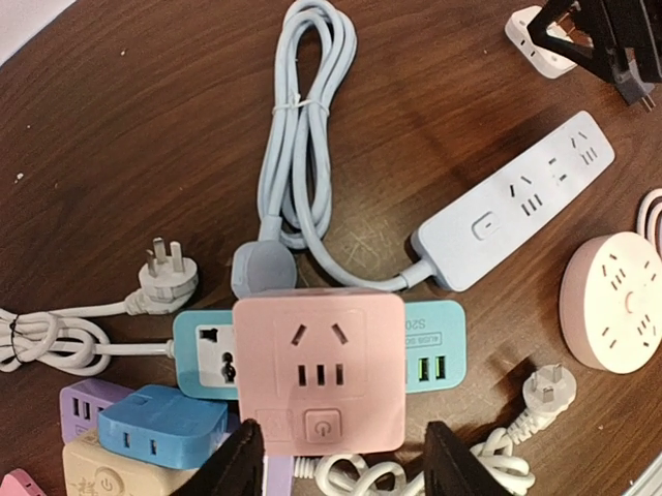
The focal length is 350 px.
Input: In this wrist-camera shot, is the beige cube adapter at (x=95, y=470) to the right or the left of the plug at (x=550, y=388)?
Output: Left.
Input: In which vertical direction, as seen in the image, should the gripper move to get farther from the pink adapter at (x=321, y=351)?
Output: Down.
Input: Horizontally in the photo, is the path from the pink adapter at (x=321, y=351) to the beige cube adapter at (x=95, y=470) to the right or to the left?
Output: Left.
